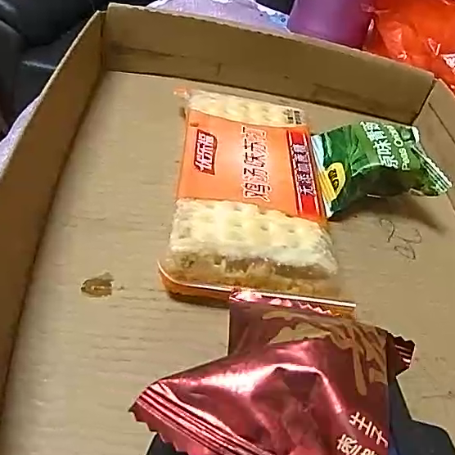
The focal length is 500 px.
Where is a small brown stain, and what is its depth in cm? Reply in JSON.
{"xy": [99, 285], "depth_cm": 16.0}
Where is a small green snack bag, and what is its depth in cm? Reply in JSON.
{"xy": [373, 164], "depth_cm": 20.8}
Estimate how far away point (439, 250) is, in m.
0.225
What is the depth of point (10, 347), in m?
0.132
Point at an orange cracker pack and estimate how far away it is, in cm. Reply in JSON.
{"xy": [250, 201], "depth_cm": 17.4}
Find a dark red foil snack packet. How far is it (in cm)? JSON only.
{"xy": [283, 422], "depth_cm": 8.5}
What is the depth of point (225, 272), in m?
0.158
